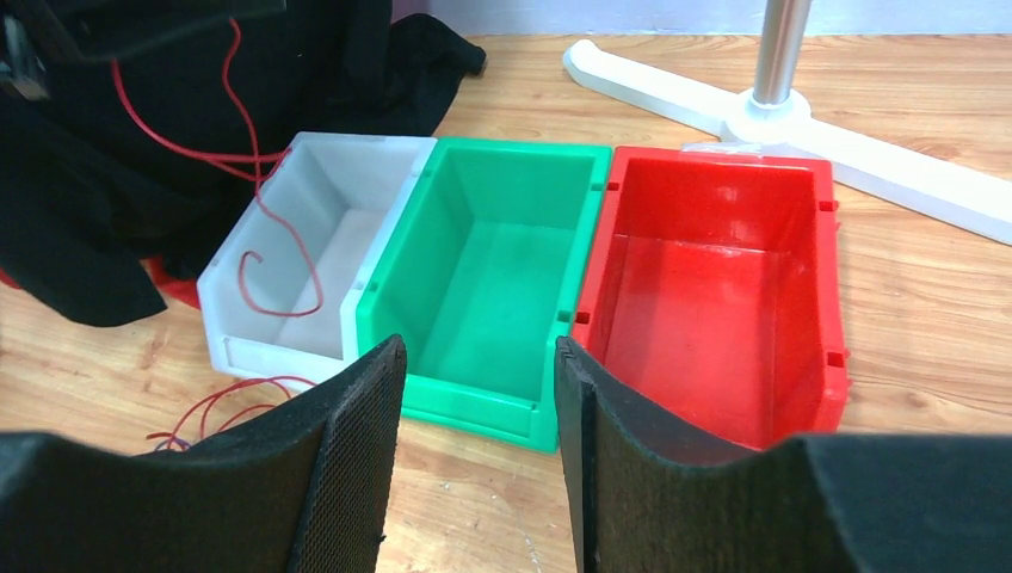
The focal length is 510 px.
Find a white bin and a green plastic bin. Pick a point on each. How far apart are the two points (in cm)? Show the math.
White bin: at (339, 188), depth ~ 42.4 cm
Green plastic bin: at (473, 289), depth ~ 37.5 cm
Difference across the image ~ 14.1 cm
Depth difference = 42.4 - 37.5 = 4.9 cm
Distance = sqrt(difference across the image**2 + depth difference**2) = sqrt(14.1**2 + 4.9**2) = 14.9 cm
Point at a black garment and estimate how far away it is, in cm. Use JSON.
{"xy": [110, 202], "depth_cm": 29.3}
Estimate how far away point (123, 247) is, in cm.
29.9
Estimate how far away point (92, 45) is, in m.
0.188
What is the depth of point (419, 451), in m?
0.320
